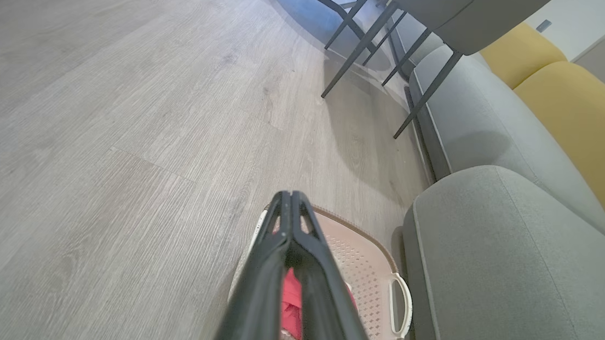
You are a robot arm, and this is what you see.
Question: If I drew a straight line from the basket seen at (363, 255) to pixel (424, 90), how long would it be? Answer in feet. Just the number.
Answer: 4.0

Question: how far away is the basket seen at (363, 255) from the camera in this shot
Answer in feet. Just the number.
Answer: 1.9

Question: Find the distance between pixel (433, 96) and the camera. Answer in feet. Just the number.
Answer: 4.4

Question: Pick the farther one: pixel (424, 90) or pixel (19, 103).
Answer: pixel (424, 90)

